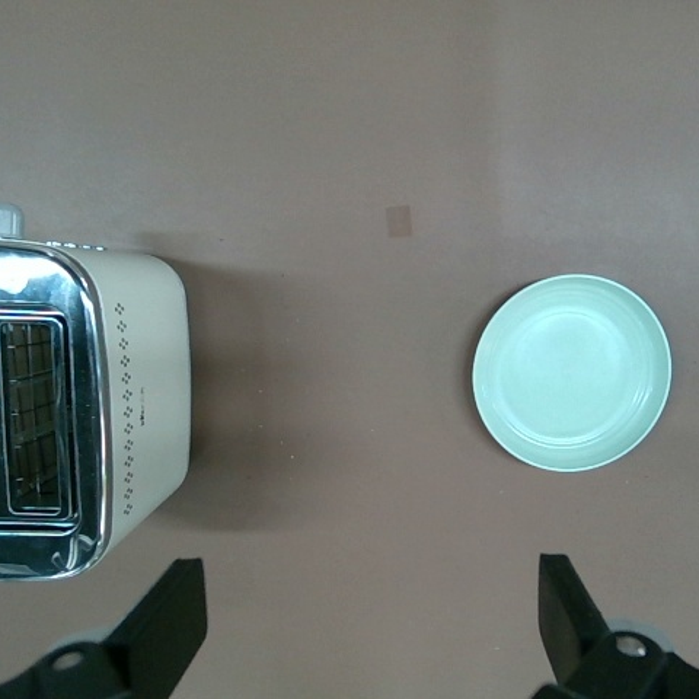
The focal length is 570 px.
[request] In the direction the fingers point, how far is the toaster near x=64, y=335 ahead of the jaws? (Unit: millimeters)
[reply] 227mm.
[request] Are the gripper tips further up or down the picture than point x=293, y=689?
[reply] Up.
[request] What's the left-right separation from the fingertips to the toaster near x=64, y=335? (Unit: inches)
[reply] Left by 9.0in.
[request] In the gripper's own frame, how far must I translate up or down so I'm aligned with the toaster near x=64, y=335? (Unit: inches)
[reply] Up by 2.2in.
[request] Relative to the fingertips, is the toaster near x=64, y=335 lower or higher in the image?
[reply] Higher.
